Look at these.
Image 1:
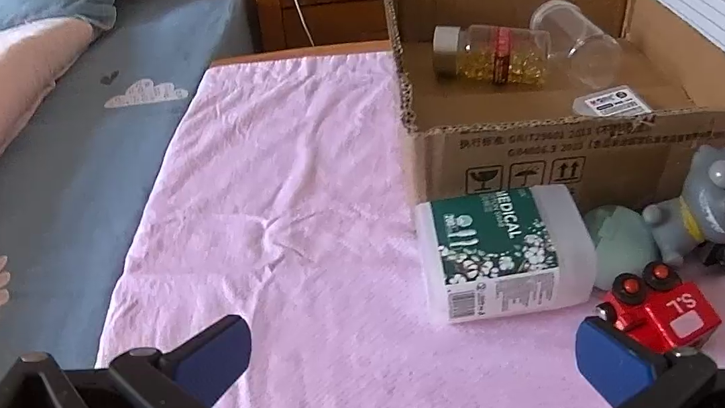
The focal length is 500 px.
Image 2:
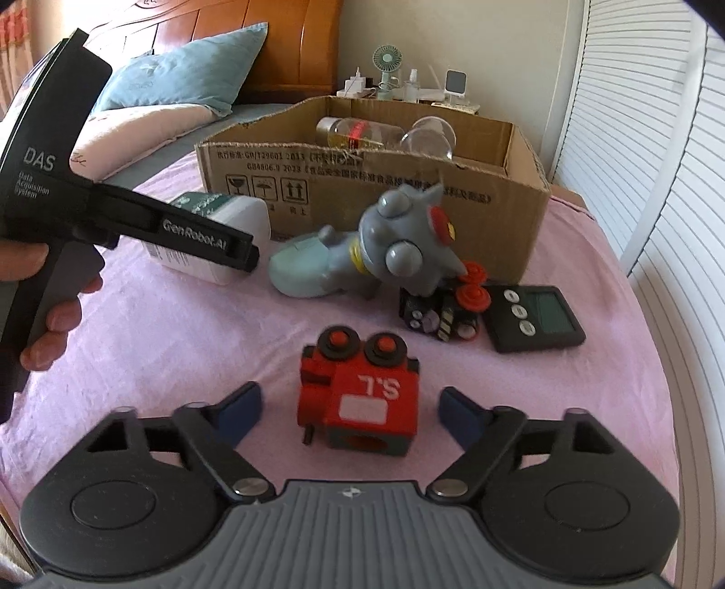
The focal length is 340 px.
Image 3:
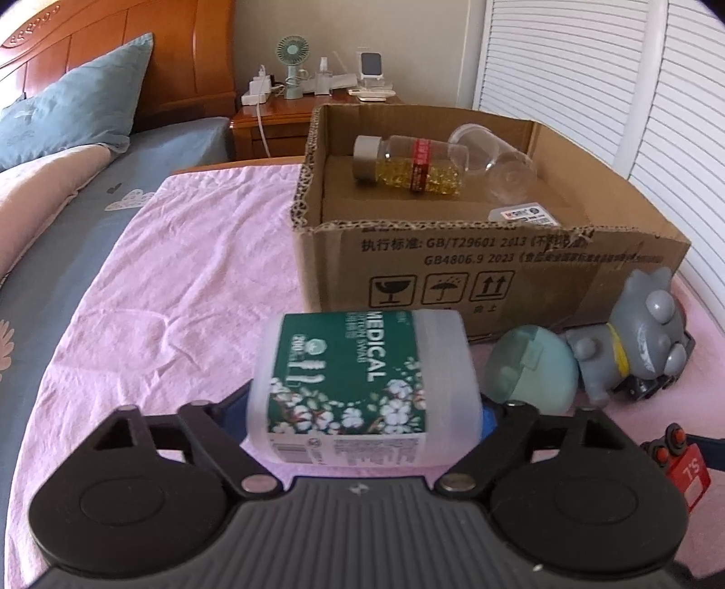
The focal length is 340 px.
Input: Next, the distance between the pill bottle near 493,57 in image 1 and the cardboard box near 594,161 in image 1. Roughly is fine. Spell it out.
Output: one hundred forty-two millimetres
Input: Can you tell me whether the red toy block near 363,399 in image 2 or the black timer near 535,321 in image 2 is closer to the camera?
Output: the red toy block
